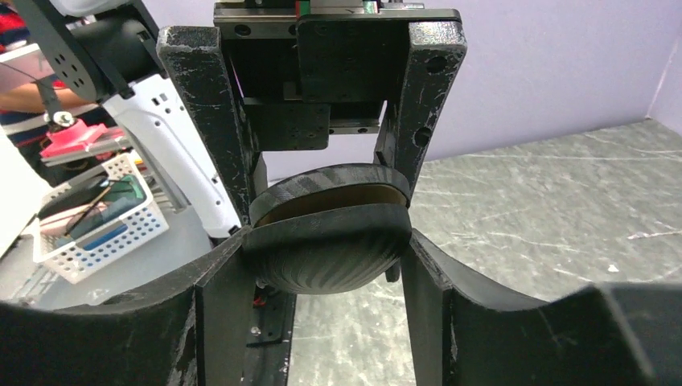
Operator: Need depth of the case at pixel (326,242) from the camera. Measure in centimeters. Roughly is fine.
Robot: It's roughly 11 centimeters from the lens.
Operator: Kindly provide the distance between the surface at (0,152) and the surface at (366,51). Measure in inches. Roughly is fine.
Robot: Looks like 64 inches.
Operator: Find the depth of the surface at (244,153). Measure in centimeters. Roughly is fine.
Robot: Depth: 15 centimeters.
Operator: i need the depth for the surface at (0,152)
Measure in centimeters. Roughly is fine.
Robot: Somewhere near 121 centimeters.
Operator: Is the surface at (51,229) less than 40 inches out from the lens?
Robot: Yes
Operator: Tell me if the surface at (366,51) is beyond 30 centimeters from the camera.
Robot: No
